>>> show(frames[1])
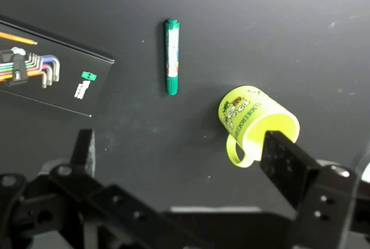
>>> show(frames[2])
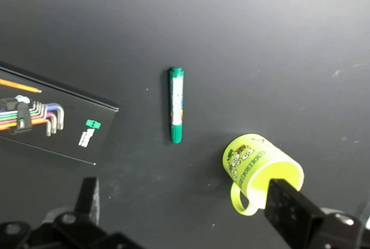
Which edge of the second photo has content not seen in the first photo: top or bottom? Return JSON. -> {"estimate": "top"}
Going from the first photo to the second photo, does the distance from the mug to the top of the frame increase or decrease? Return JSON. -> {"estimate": "increase"}
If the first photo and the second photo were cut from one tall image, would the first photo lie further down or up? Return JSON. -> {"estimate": "down"}
